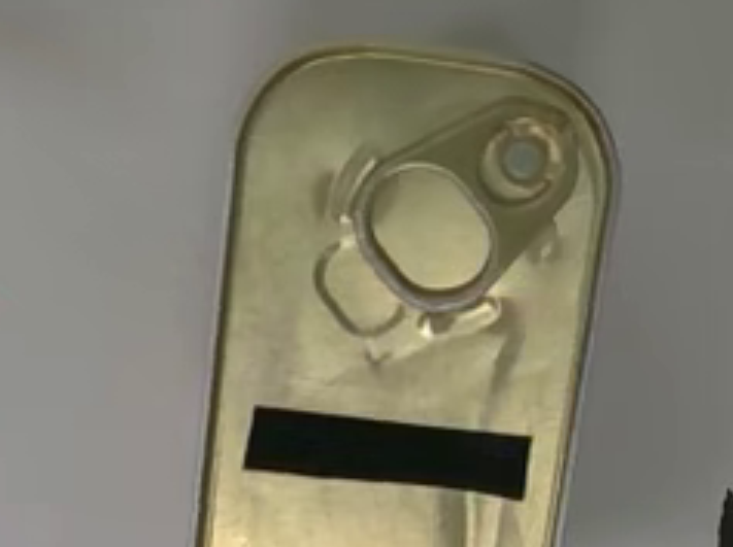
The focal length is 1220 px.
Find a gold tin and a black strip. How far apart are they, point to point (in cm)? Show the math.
Gold tin: pixel (422, 193), depth ~ 17.7 cm
Black strip: pixel (292, 440), depth ~ 18.3 cm
Gap across the image ~ 4.1 cm
Depth gap = 18.3 - 17.7 = 0.6 cm
Distance = sqrt(gap across the image**2 + depth gap**2) = sqrt(4.1**2 + 0.6**2) = 4.1 cm
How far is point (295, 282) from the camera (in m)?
0.179
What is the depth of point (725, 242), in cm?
22.5
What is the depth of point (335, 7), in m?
0.218
